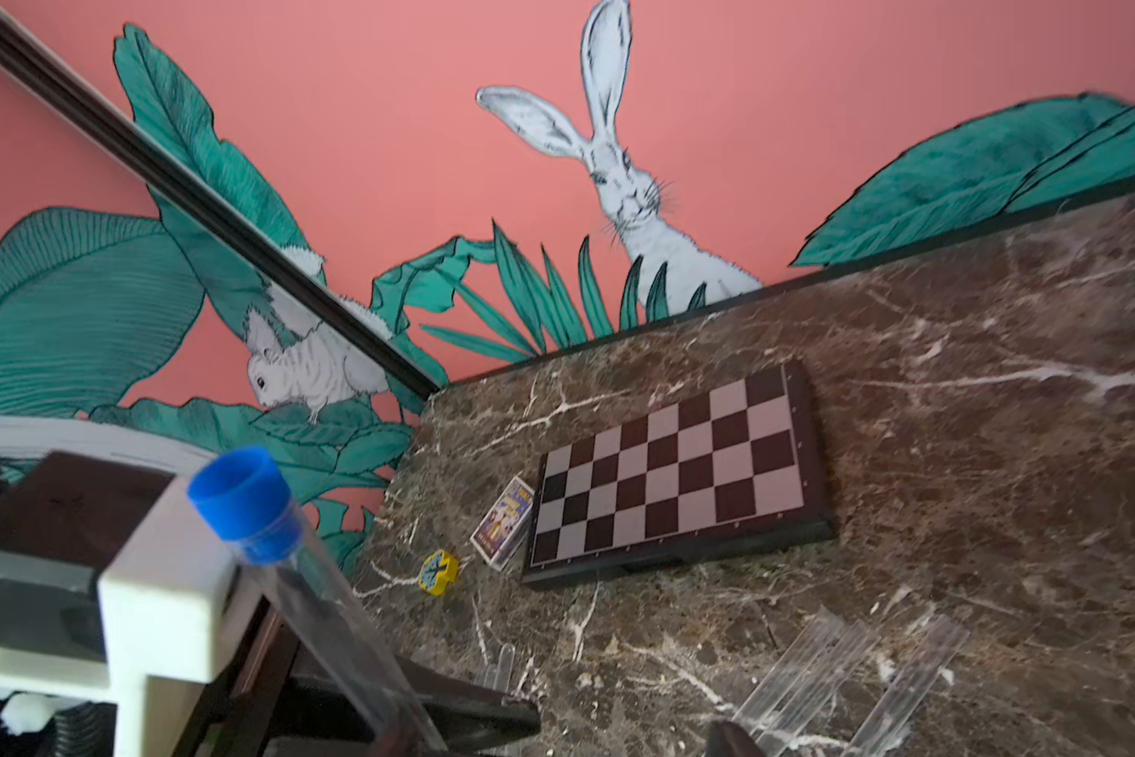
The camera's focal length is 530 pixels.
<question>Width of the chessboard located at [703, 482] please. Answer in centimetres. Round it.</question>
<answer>14 centimetres.</answer>
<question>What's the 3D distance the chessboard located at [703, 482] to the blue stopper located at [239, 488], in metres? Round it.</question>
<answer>0.38 metres.</answer>
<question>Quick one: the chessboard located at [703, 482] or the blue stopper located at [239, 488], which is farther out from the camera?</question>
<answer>The chessboard.</answer>
